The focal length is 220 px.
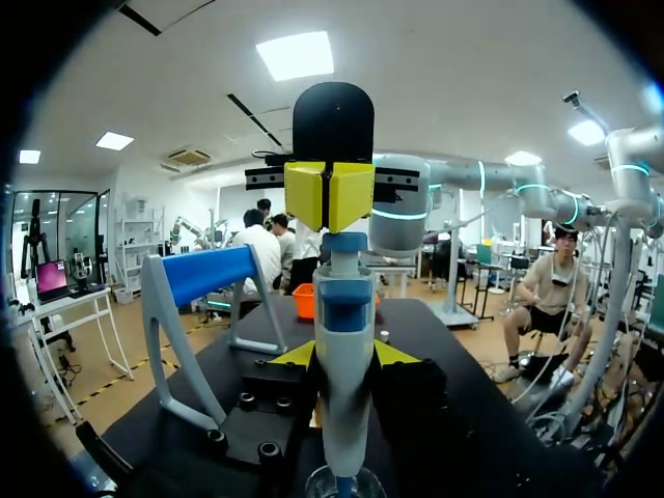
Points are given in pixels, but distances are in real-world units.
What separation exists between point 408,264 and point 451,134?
2345 millimetres

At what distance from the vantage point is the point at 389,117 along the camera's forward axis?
8.185ft

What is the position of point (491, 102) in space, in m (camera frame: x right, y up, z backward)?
(1.709, 1.821, -1.604)

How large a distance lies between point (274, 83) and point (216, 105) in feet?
2.63

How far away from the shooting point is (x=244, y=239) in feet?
5.55

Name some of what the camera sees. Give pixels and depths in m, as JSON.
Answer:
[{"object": "pipette", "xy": [343, 415], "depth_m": 0.095}]

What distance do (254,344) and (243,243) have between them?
1367mm

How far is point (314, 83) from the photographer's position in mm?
1728

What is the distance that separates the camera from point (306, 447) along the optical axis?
228mm

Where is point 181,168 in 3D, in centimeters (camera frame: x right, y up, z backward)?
(-356.0, 201.0, -356.9)

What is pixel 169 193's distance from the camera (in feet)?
12.98

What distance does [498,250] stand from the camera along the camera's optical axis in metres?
3.63

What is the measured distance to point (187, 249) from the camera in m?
3.05

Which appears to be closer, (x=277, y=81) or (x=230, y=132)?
(x=277, y=81)

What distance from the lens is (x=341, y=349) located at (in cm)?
9.0

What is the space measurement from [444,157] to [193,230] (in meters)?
4.50

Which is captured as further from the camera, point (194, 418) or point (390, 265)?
point (390, 265)

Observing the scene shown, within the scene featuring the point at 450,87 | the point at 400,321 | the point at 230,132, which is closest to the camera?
the point at 400,321
